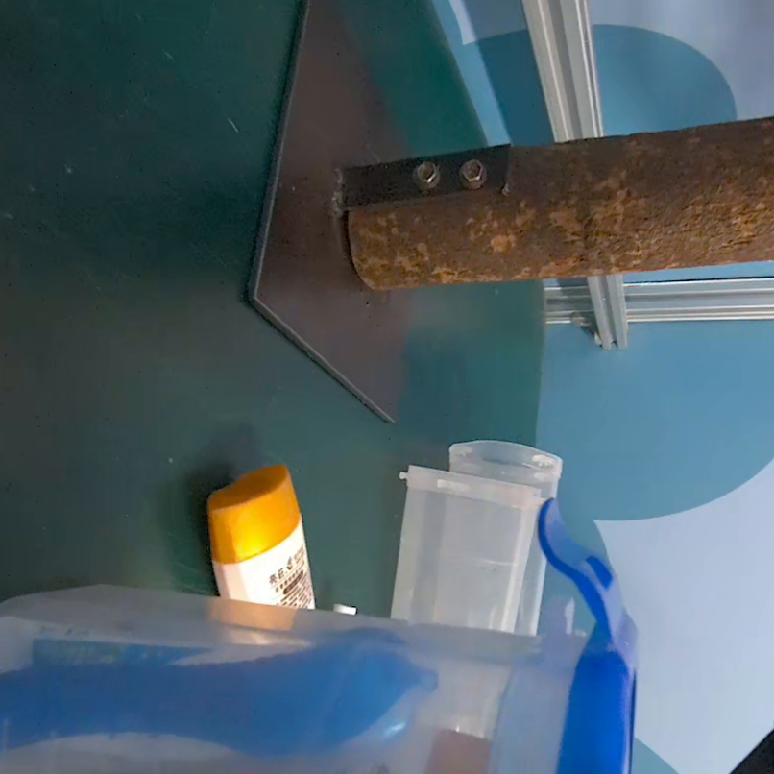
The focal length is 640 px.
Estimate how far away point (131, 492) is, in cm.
18.8
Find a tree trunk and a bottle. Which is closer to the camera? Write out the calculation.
Tree trunk: pixel (675, 200), depth ~ 24.1 cm
Bottle: pixel (253, 512), depth ~ 21.4 cm
Compare the depths: 21.4 < 24.1
Closer to the camera: bottle
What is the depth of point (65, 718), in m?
0.123
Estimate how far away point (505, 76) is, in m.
0.456
